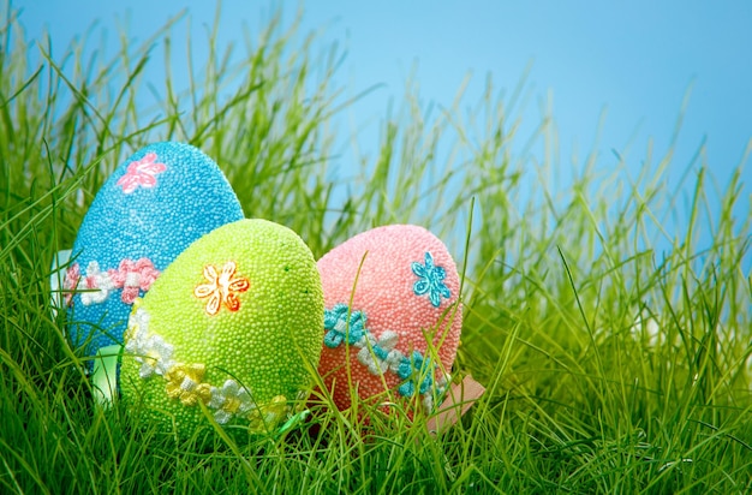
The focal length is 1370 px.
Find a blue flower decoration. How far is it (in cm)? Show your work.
Pixel: (430, 280)
Opposite edges: (425, 252), (440, 303)
Apparent size = sqrt((440 - 425)^2 + (303 - 252)^2) = 53 px
Actual size ≈ 1.7 cm
Depth = focal length * actual size / apparent size = 1370 * 1.7 / 53 = 43.9 cm
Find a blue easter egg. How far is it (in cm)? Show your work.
Pixel: (141, 236)
Opposite edges: (69, 337), (201, 151)
Apparent size = sqrt((201 - 69)^2 + (337 - 151)^2) = 228 px
Actual size ≈ 7.2 cm
Depth = focal length * actual size / apparent size = 1370 * 7.2 / 228 = 43.3 cm
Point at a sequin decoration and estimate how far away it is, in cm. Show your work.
Pixel: (221, 288)
Opposite edges: (200, 298), (243, 276)
Apparent size = sqrt((243 - 200)^2 + (298 - 276)^2) = 48 px
Actual size ≈ 1.4 cm
Depth = focal length * actual size / apparent size = 1370 * 1.4 / 48 = 40.0 cm
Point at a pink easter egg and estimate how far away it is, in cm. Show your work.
Pixel: (391, 316)
Opposite edges: (383, 400), (395, 225)
Apparent size = sqrt((395 - 383)^2 + (400 - 225)^2) = 175 px
Actual size ≈ 5.6 cm
Depth = focal length * actual size / apparent size = 1370 * 5.6 / 175 = 43.8 cm
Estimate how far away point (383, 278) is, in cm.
43.8
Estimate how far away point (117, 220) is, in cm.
43.1
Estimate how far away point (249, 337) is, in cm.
39.5
